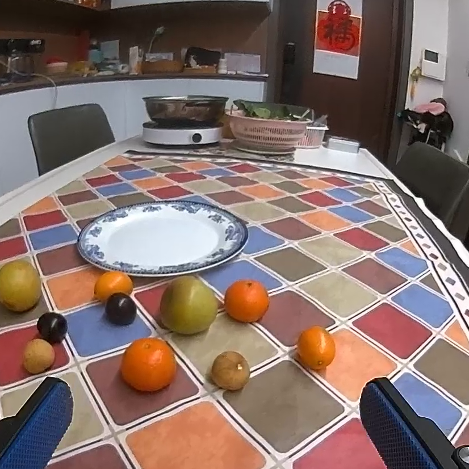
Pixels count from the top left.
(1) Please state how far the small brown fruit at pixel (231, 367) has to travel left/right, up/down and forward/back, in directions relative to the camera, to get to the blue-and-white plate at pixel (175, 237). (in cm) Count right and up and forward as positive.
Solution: (-6.6, 11.7, 21.9)
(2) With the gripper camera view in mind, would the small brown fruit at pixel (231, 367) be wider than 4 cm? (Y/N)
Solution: N
